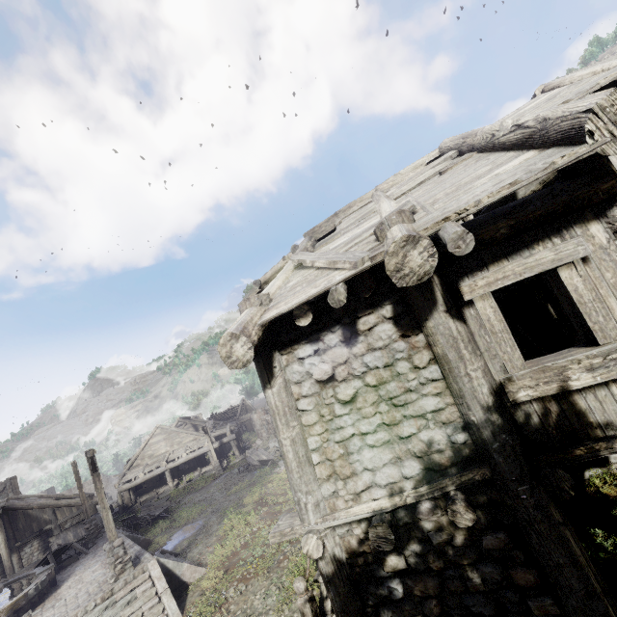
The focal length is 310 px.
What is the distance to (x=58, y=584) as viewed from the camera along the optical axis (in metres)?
13.6

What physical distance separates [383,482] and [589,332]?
119 inches

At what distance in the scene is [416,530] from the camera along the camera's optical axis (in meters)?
3.87

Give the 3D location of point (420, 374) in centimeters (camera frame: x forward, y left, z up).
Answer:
(400, -145, -86)

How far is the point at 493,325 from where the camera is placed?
379cm

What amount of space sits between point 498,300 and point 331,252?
16.4ft

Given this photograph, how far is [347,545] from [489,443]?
235 cm

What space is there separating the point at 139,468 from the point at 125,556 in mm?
23729

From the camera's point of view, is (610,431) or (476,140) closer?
(610,431)

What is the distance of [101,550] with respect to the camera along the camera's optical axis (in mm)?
15789

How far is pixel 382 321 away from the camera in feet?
13.9

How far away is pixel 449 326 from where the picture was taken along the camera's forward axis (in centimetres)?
375

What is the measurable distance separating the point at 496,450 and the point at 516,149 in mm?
4034

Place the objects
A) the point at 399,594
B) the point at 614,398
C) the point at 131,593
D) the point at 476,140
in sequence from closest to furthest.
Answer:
the point at 614,398 → the point at 399,594 → the point at 476,140 → the point at 131,593

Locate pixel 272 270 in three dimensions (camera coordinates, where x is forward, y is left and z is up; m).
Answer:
(10.62, 1.24, 1.31)

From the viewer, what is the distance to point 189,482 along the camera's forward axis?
3023 cm

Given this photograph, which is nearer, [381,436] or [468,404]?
[468,404]

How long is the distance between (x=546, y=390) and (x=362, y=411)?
2.16 metres

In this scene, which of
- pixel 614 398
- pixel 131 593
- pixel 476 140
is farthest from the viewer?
pixel 131 593

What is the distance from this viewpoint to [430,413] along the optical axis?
3.92 metres

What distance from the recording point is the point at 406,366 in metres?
4.08

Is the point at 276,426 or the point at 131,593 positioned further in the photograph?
the point at 131,593

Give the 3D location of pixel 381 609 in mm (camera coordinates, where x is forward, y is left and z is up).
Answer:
(3963, -935, -3870)
